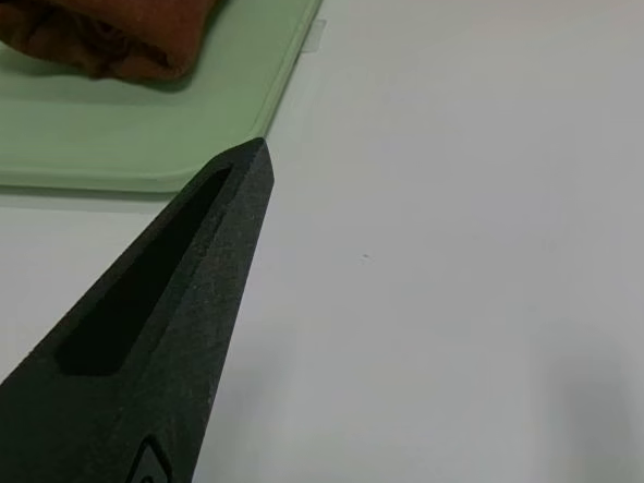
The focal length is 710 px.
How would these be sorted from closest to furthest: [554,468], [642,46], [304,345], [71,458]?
[71,458]
[554,468]
[304,345]
[642,46]

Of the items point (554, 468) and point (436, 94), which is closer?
point (554, 468)

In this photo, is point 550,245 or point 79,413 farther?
point 550,245

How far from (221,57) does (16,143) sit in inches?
3.59

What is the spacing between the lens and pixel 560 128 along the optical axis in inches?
11.08

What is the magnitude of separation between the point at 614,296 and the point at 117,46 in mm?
231

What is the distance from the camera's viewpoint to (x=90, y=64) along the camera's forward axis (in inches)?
12.85

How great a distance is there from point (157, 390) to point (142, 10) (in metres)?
0.25

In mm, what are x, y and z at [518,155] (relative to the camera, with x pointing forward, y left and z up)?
(272, -78, 34)

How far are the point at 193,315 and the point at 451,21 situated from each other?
295mm

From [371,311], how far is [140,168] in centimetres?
11.4

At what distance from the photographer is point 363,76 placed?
0.32 metres

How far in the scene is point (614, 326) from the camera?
212mm

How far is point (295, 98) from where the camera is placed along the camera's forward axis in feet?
1.03

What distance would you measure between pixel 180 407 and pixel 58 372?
0.59 inches

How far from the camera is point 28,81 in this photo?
33.8cm

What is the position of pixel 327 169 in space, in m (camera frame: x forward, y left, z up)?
(0.279, -0.003, 0.028)

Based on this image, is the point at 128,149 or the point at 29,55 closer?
the point at 128,149

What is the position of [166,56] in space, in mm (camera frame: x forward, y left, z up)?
(307, 62, 77)

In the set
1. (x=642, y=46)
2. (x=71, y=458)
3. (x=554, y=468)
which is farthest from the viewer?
(x=642, y=46)

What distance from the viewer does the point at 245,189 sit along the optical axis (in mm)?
109

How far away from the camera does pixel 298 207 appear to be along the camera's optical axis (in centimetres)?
26.7

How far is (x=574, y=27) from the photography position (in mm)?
335
